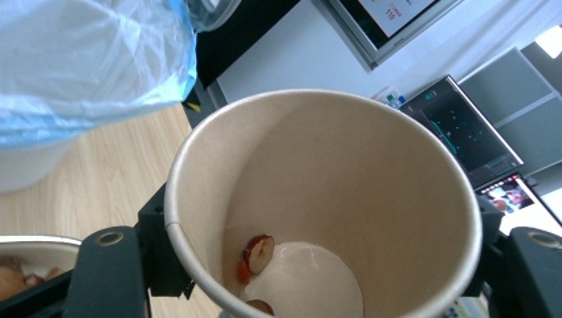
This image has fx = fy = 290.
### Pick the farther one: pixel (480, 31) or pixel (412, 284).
Pixel (480, 31).

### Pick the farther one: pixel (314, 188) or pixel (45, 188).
Pixel (45, 188).

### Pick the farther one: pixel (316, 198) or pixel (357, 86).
Pixel (357, 86).

